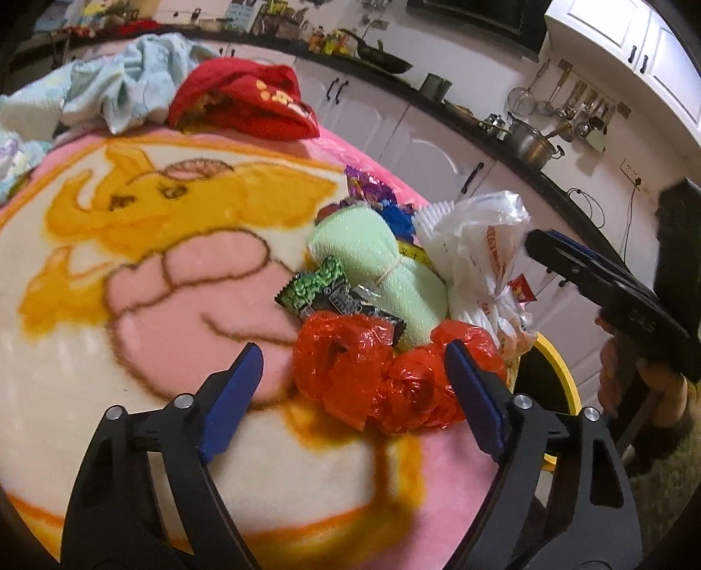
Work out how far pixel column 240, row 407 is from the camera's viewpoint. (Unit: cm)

around 8.9 centimetres

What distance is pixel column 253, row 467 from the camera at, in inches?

around 4.1 inches

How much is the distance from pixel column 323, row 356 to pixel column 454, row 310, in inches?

around 5.0 inches

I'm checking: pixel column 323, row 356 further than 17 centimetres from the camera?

no

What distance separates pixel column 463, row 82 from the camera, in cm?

around 109.2 centimetres

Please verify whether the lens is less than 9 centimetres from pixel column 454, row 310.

no

